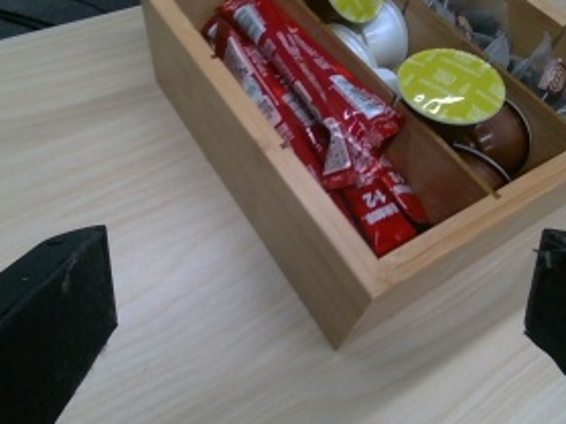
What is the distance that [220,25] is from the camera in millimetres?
242

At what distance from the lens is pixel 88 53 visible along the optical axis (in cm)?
33.7

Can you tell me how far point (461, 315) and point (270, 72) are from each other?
0.170 meters

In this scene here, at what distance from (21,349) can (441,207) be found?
208 mm

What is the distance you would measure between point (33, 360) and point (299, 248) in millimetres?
155

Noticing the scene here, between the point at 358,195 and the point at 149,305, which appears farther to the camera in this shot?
the point at 149,305

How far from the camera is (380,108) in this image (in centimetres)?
22.7

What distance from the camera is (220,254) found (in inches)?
10.02

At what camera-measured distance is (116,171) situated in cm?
28.0

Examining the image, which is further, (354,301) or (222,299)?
(222,299)

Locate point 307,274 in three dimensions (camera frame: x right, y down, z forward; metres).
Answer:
(0.012, 0.031, 0.219)

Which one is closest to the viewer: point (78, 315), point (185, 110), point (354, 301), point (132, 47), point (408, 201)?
point (78, 315)

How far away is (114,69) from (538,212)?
30.0 cm

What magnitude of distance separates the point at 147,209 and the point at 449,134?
17.8cm

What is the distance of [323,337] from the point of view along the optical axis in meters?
0.233

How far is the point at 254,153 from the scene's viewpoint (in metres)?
0.212

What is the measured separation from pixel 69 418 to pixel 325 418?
121mm

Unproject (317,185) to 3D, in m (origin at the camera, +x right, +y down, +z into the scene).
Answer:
(0.015, -0.011, 0.193)

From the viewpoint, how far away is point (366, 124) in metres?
0.221

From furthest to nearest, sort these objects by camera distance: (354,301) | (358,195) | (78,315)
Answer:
(358,195) > (354,301) > (78,315)

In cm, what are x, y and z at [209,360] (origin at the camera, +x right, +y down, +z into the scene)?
(-3.7, 7.6, 22.3)

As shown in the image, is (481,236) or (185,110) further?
(185,110)

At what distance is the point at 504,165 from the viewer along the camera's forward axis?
248mm
